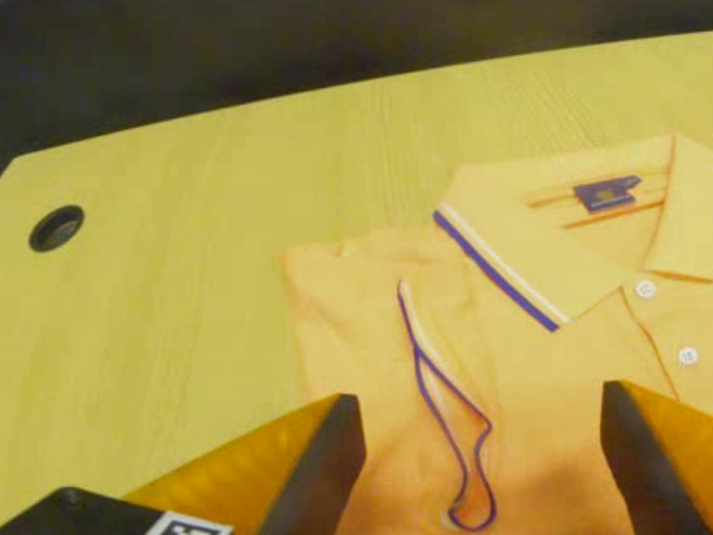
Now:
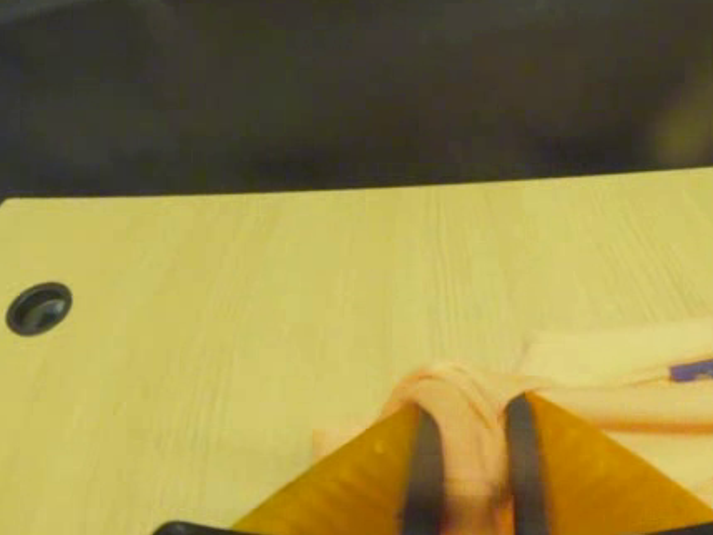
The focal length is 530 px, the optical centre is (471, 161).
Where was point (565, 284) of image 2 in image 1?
[489, 137]
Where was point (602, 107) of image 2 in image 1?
[517, 3]
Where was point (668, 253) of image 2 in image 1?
[577, 108]
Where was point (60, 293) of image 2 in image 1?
[74, 213]
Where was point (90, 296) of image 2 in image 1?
[98, 211]
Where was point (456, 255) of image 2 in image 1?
[398, 127]
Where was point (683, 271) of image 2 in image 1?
[590, 120]
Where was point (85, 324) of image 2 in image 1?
[95, 234]
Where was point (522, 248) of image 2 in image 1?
[453, 116]
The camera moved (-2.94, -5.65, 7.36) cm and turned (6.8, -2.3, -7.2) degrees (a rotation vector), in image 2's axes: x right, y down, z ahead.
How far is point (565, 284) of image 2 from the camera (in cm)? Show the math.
Match in image 1: (489, 137)
Lens distortion: too large to triangulate
Depth ≈ 31.1 cm
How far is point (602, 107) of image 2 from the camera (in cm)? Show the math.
Match in image 1: (517, 3)
Lens distortion: too large to triangulate
Depth ≈ 45.5 cm
